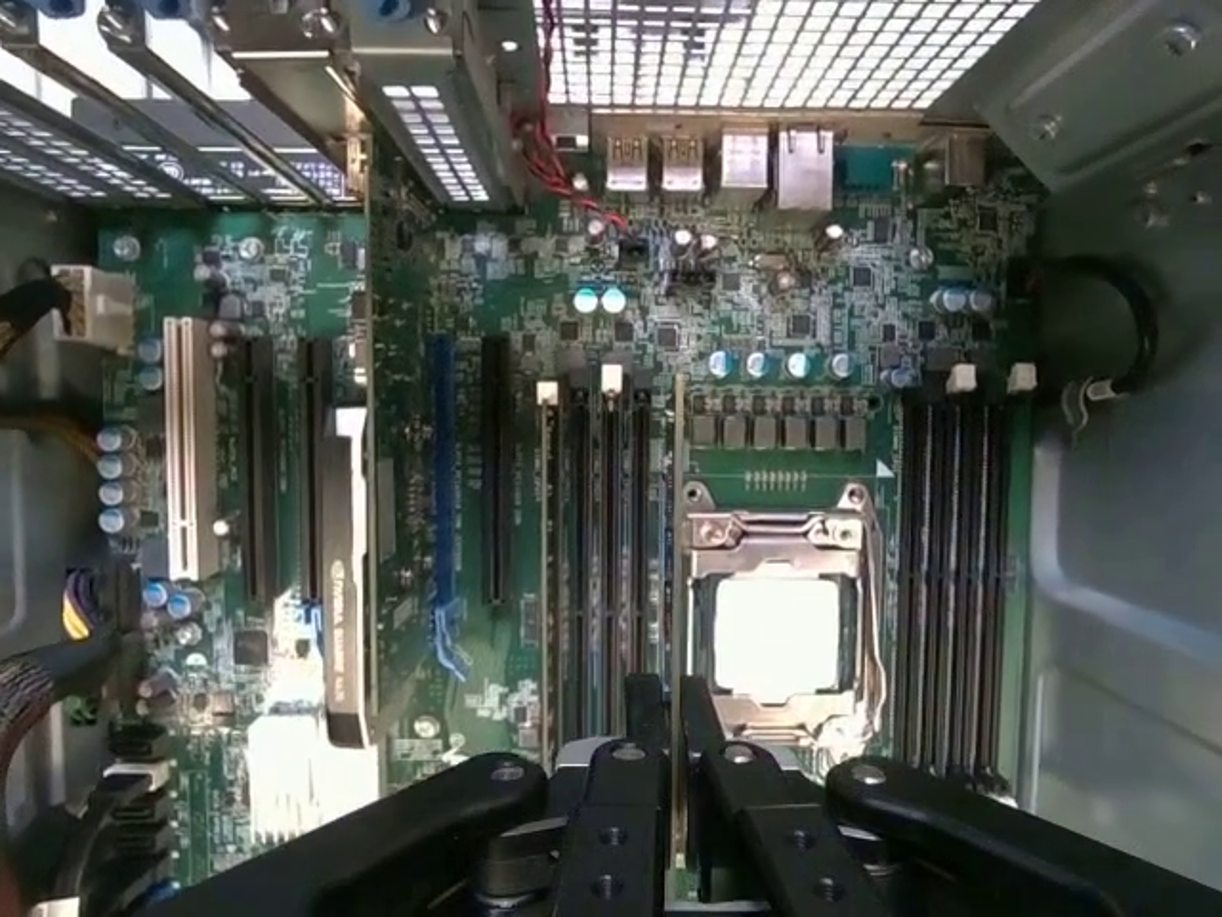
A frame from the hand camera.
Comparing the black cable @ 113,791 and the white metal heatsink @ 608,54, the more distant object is the black cable.
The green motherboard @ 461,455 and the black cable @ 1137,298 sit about 20.9cm from each other.
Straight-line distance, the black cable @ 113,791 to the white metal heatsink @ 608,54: 27.4cm.
